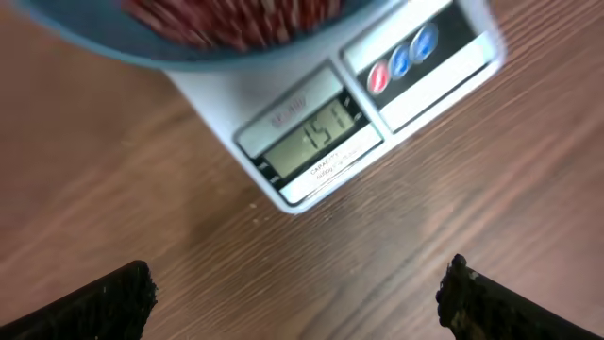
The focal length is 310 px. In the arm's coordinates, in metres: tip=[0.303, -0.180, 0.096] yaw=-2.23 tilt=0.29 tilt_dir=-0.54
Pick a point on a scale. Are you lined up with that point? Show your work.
Scale: at (307, 116)
Going straight down, the gripper lands at: (307, 202)
Error right in the picture ≈ 0.000 m
Error up in the picture ≈ 0.051 m
Picture right, in the arm's axes = (cos(yaw), sin(yaw)) = (cos(-2.23), sin(-2.23)) = (-0.612, -0.790)
Picture up, in the arm's axes = (-sin(yaw), cos(yaw)) = (0.790, -0.612)
Move = error right · picture right + error up · picture up = 0.000 · (-0.612, -0.790) + 0.051 · (0.790, -0.612) = (0.040, -0.031) m
Goal = tip + move = (0.303, -0.180) + (0.040, -0.031) = (0.343, -0.211) m
Length of the move = √(0.040² + (-0.031)²) = 0.051 m
Lined up (within 0.02 m)? 0.051 ≥ 0.02, so no
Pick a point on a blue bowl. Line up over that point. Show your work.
Blue bowl: at (91, 22)
Going straight down, the gripper lands at: (307, 202)
Error right in the picture ≈ -0.070 m
Error up in the picture ≈ 0.080 m
Picture right, in the arm's axes = (cos(yaw), sin(yaw)) = (cos(-2.23), sin(-2.23)) = (-0.612, -0.790)
Picture up, in the arm's axes = (-sin(yaw), cos(yaw)) = (0.790, -0.612)
Move = error right · picture right + error up · picture up = -0.070 · (-0.612, -0.790) + 0.080 · (0.790, -0.612) = (0.106, 0.006) m
Goal = tip + move = (0.303, -0.180) + (0.106, 0.006) = (0.409, -0.174) m
Length of the move = √(0.106² + 0.006²) = 0.106 m
Lined up before moving (within 0.02 m)? 0.106 ≥ 0.02, so no
